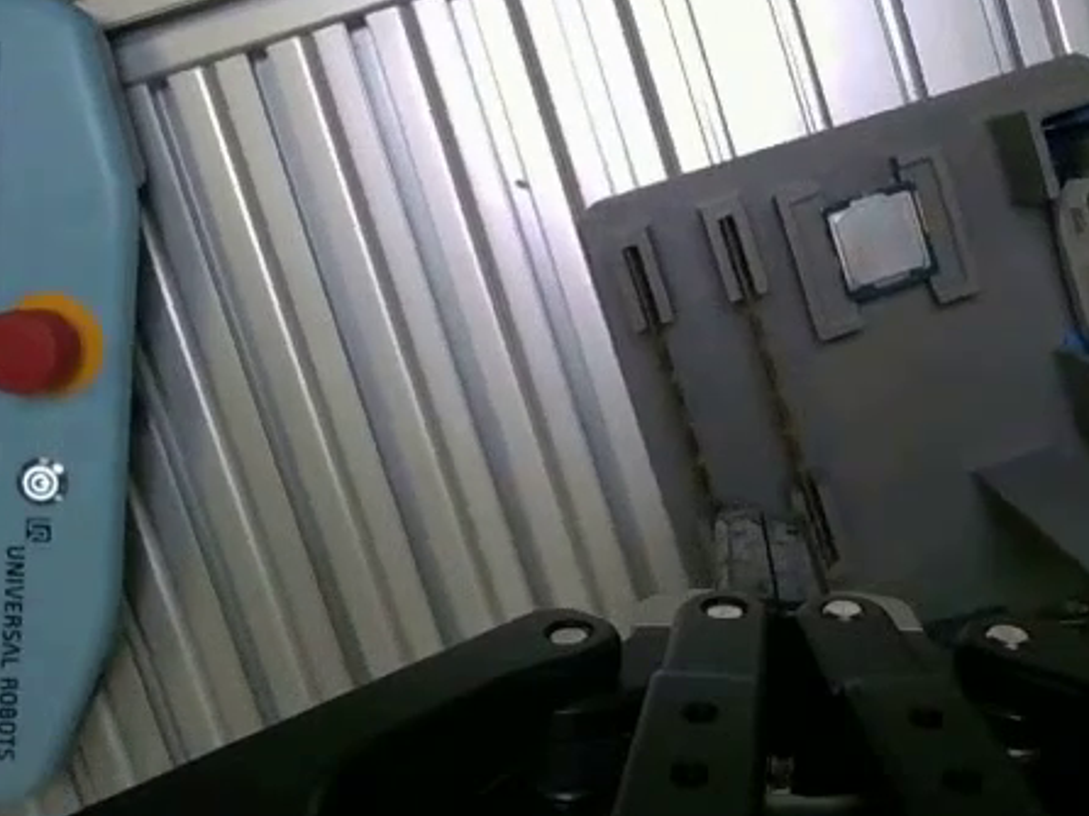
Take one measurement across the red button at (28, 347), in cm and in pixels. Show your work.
Physical size ≈ 2.9 cm
Edges: (28, 309), (28, 394)
Apparent size = 394 - 309 = 85 px
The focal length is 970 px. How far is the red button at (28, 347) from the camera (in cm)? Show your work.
Distance = focal length · physical size / apparent size = 970 · 2.9 / 85 = 33.1 cm
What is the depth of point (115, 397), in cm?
34.5
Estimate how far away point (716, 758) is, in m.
0.080
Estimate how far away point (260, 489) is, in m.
0.379
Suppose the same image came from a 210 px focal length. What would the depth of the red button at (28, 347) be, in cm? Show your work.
Distance = focal length · physical size / apparent size = 210 · 2.9 / 85 = 7.2 cm
